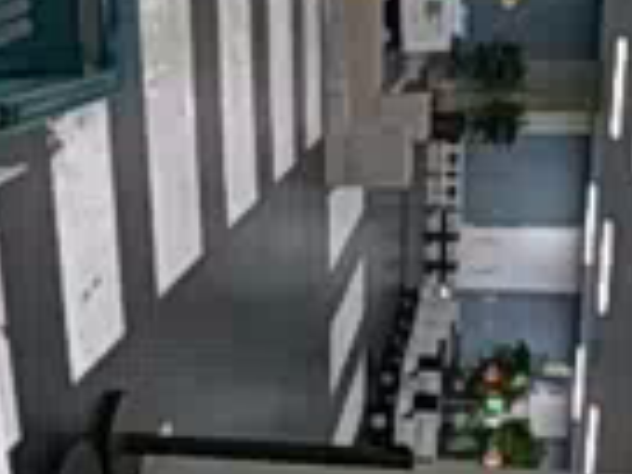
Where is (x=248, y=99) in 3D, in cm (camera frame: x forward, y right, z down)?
(451.0, -30.7, -60.3)

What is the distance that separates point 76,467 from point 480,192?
1200.1 centimetres

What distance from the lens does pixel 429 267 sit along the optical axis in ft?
47.00

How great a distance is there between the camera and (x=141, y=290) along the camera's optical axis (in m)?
3.19

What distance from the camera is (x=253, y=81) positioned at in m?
4.57

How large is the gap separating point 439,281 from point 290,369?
8.72 meters

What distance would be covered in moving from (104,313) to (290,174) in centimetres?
272.7

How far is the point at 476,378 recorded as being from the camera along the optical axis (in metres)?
10.96

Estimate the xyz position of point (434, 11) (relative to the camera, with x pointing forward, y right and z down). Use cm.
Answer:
(907.3, 102.0, -196.9)

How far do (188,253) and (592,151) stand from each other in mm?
11006

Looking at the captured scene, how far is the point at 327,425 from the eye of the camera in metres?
7.29

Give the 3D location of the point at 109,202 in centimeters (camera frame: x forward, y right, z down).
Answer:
(287.8, -59.7, -9.8)

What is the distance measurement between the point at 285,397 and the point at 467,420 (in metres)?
5.47

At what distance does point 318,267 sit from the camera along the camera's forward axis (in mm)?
6529

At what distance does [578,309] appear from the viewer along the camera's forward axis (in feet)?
46.10

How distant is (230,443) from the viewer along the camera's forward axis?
292.1cm

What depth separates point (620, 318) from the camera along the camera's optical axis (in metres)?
11.03
